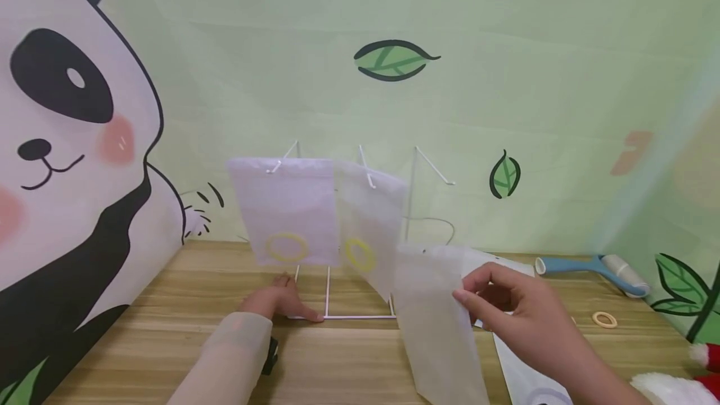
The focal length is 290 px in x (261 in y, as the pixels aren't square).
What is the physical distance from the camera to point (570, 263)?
64.7cm

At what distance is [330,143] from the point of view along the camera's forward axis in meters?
0.57

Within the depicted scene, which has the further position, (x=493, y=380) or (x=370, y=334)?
(x=370, y=334)

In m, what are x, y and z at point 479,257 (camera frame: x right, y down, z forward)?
(0.277, 0.147, 0.704)

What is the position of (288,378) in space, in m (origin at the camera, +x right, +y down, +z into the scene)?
(-0.111, 0.282, 0.421)

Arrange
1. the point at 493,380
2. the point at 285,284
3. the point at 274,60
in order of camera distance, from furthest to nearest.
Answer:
the point at 285,284 → the point at 274,60 → the point at 493,380

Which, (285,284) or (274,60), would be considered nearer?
(274,60)

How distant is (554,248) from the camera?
699 millimetres

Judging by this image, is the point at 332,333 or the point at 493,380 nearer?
the point at 493,380

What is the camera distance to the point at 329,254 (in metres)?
0.53

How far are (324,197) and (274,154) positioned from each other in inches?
7.14

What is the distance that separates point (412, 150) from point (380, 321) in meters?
0.36

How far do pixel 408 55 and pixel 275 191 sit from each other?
32.8 cm

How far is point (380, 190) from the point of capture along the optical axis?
0.43m

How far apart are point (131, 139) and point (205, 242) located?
0.30 metres

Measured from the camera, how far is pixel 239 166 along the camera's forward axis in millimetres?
443

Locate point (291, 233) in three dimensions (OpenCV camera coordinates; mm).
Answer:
(-128, 60, 507)

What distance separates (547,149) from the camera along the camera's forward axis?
1.881ft

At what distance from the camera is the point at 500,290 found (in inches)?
11.23

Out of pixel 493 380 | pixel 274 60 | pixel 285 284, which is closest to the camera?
pixel 493 380

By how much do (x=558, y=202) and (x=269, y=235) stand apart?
605 millimetres

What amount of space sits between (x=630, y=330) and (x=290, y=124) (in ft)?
2.46

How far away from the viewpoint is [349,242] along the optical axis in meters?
0.56
